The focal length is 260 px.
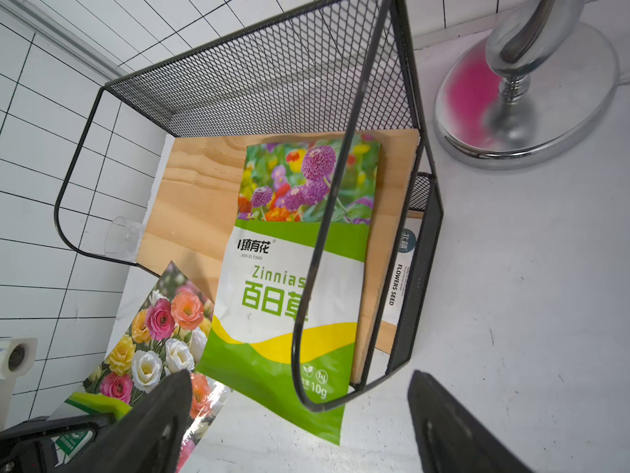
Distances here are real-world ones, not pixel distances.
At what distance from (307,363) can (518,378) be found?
8.35 inches

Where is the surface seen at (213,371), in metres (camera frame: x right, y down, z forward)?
(-0.075, 0.092, 0.190)

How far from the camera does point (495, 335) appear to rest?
26.3 centimetres

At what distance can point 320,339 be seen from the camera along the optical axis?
16.1 centimetres

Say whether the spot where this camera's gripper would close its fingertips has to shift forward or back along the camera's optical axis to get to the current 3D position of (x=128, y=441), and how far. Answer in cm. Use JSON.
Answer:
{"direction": "back", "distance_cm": 3.4}

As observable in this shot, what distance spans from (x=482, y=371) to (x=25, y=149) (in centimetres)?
82.0

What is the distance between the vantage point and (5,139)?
18.48 inches

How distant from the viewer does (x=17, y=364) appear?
0.187 meters

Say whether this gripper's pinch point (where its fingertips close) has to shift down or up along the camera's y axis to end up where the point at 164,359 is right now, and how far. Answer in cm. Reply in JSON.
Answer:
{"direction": "down", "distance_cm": 4.9}

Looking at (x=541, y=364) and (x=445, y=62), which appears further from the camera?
(x=445, y=62)

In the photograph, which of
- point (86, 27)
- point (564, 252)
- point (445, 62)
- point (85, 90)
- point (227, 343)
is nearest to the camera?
point (227, 343)

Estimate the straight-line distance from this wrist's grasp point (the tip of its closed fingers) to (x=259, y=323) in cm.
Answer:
9.3

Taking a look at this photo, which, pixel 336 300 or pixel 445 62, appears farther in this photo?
pixel 445 62

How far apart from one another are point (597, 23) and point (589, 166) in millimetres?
142

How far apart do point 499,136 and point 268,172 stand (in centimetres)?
23.8

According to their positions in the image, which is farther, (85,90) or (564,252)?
(85,90)

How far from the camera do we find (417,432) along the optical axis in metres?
0.094

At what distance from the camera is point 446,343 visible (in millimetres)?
280

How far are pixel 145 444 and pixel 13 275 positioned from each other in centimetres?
70.5

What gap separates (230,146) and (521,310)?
313 mm

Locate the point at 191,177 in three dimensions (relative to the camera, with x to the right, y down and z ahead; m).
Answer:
(-0.136, -0.060, 0.281)

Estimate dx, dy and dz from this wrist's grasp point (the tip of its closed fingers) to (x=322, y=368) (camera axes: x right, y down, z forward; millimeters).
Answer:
(9, 22, 63)

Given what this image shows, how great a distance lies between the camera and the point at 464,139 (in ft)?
0.965

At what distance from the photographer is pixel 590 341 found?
0.764 ft

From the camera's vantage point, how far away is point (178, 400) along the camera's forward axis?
8.4cm

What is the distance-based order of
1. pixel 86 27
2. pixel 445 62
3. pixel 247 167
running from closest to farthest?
pixel 247 167 → pixel 445 62 → pixel 86 27

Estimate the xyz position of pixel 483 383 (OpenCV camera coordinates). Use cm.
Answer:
(15.8, 13.0, 25.9)
